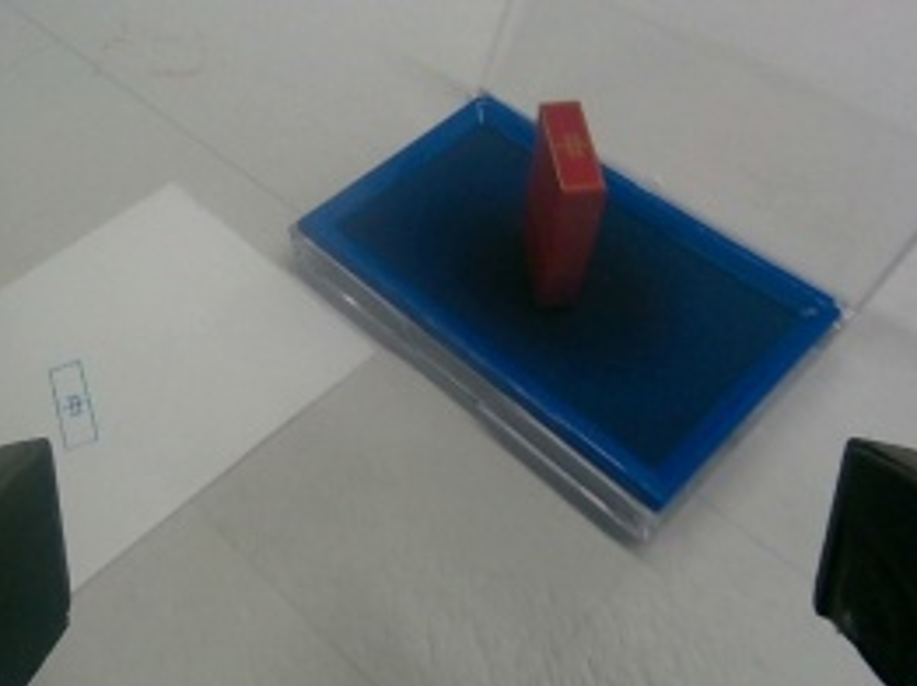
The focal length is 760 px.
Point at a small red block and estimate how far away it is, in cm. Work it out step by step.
Pixel: (565, 190)
Endpoints: (565, 103), (565, 302)
Apparent size = 302 − 103 = 199 px
Actual size ≈ 5.0 cm
Distance from the camera = focal length × actual size / apparent size = 760 × 5.0 / 199 = 19.1 cm
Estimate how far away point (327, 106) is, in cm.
28.4
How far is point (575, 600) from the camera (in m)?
0.18
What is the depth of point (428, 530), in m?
0.20
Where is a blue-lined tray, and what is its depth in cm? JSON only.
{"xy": [621, 379], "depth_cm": 19.8}
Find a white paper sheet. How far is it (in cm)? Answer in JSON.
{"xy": [152, 351], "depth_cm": 23.1}
